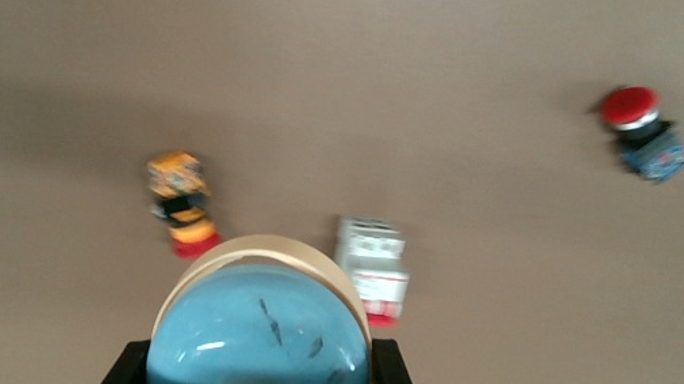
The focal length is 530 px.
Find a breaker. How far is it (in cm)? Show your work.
Location: (374, 264)
Edge pixels: (372, 219), (372, 324)
Apparent span = 324 - 219 = 105 px
Real span ≈ 8.2 cm
Depth = focal length · real span / apparent span = 530 · 8.2 / 105 = 41.4 cm
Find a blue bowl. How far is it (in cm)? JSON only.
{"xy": [258, 357], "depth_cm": 11.7}
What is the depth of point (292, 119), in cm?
40.7
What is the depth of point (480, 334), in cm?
50.2
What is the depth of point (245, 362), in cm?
11.7
